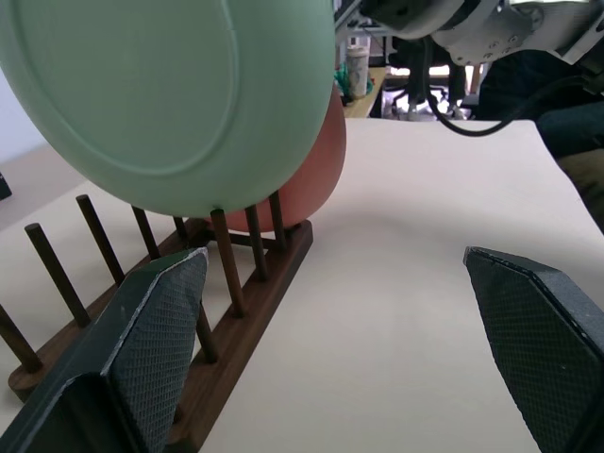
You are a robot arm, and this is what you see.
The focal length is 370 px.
Q1. Between the spot at pixel (373, 336) and the spot at pixel (134, 338), what's closest to the camera?
Options: the spot at pixel (373, 336) | the spot at pixel (134, 338)
A1. the spot at pixel (134, 338)

Q2. How far back from the spot at pixel (537, 359) is the spot at pixel (592, 259) along the optical axis?
Options: 0.498 meters | 1.092 meters | 0.227 meters
A2. 0.227 meters

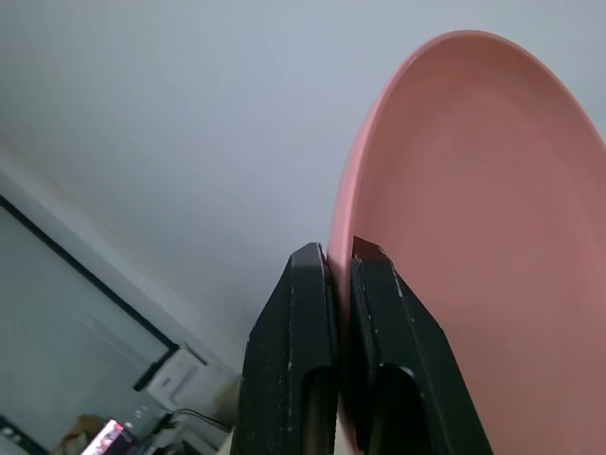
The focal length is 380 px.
Q3. Between the spot at pixel (398, 249) and the spot at pixel (595, 333), what's closest to the camera?
Options: the spot at pixel (595, 333) | the spot at pixel (398, 249)
A3. the spot at pixel (398, 249)

Q4. How far back from the spot at pixel (405, 298) is the spot at pixel (520, 148) along the optical axis?
Options: 0.103 meters | 0.226 meters
A4. 0.103 meters

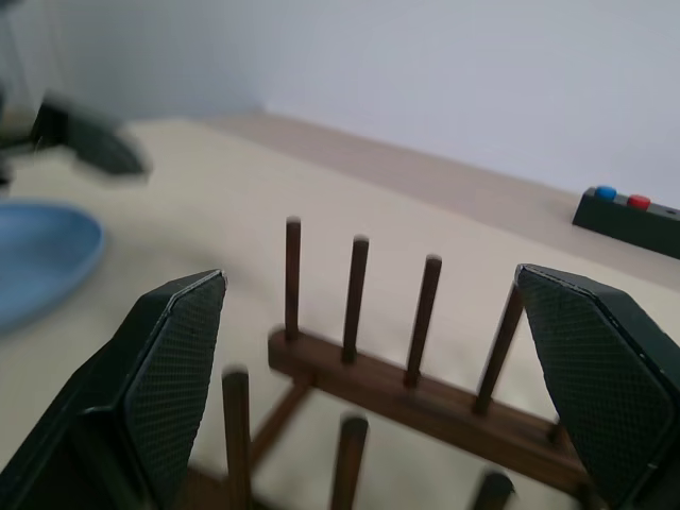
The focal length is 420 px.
Q5. Between the spot at pixel (271, 371) and the spot at pixel (550, 344), what's closest to the camera?
Options: the spot at pixel (271, 371) | the spot at pixel (550, 344)
A5. the spot at pixel (550, 344)

